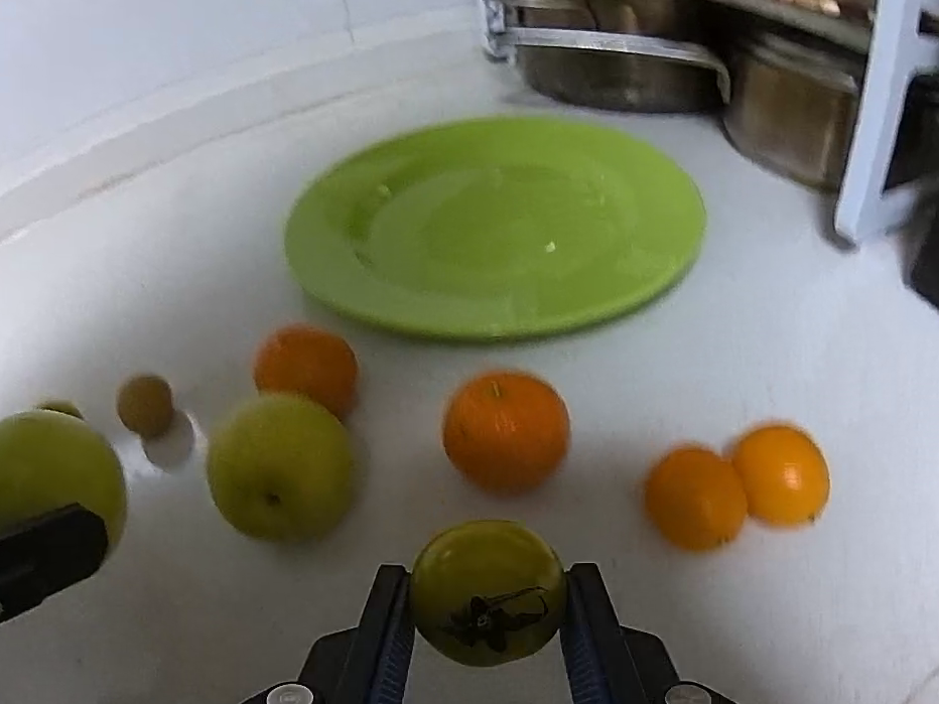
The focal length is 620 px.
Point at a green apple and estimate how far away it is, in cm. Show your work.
Position in the image: (278, 465)
Opposite edges: (280, 393), (280, 540)
Size in the image = 540 - 393 = 147 px
True size: about 4.6 cm
Distance = focal length * true size / size in the image = 620 * 4.6 / 147 = 19.4 cm
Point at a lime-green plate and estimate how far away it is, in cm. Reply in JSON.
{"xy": [486, 229], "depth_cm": 31.7}
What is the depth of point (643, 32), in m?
0.369
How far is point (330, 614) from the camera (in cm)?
18.6
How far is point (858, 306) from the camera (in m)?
0.267
